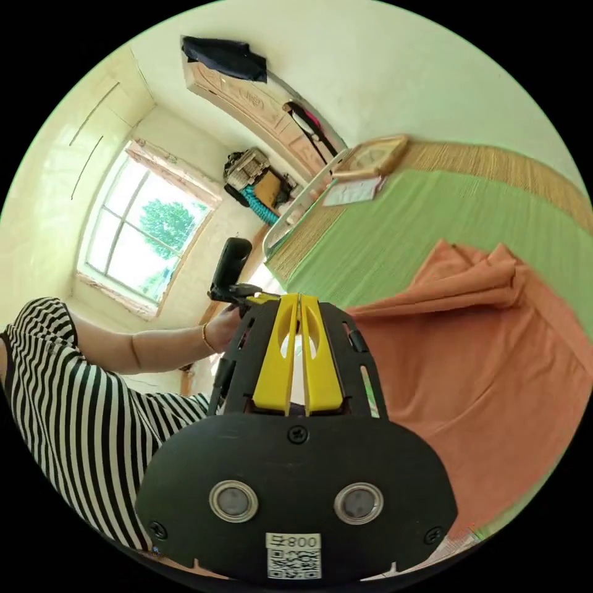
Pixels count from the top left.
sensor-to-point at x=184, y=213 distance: 2.35 m
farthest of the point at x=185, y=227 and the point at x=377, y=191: The point at x=185, y=227
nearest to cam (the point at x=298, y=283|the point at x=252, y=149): The point at x=298, y=283
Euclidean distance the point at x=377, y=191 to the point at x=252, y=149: 1.98 m
